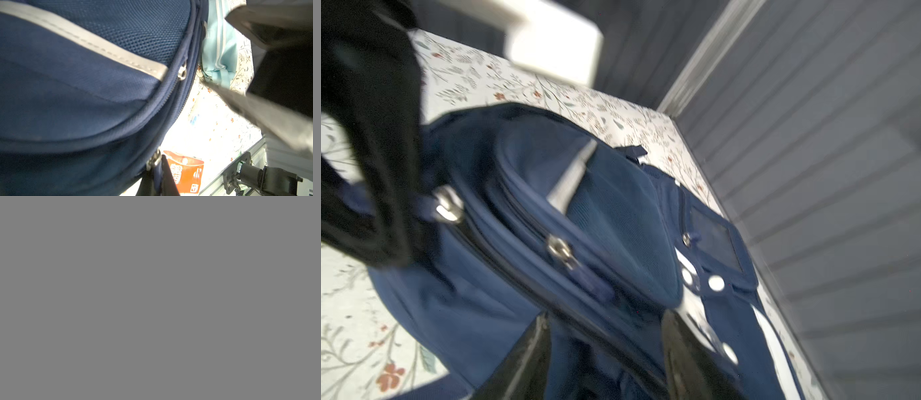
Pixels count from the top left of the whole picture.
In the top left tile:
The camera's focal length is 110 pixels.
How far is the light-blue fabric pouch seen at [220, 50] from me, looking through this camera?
300 mm, roughly.
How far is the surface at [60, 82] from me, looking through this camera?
53 mm, roughly.
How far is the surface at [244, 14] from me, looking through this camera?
78 mm, roughly.
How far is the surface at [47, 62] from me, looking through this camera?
51 mm, roughly.
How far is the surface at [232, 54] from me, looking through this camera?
301 mm, roughly.
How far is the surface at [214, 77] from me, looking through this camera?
308 mm, roughly.
